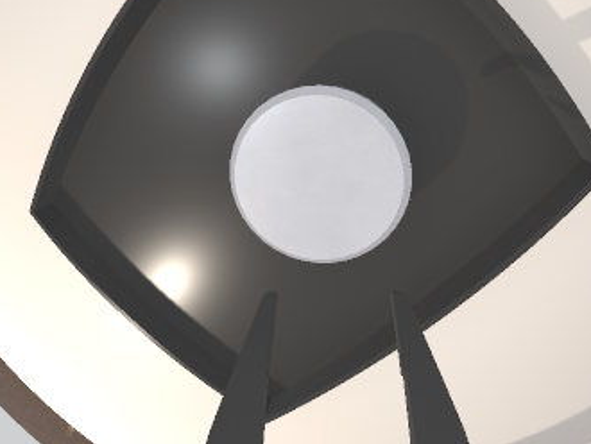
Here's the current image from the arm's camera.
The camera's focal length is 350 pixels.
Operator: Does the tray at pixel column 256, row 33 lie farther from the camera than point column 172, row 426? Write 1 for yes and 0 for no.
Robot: 0
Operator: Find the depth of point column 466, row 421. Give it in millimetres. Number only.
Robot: 249
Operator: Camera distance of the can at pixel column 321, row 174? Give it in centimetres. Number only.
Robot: 15.0
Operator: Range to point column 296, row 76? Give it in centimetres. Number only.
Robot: 16.8
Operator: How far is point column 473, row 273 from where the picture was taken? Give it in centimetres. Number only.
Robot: 17.7
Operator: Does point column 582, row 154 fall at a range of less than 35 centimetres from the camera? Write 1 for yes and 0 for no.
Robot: 1
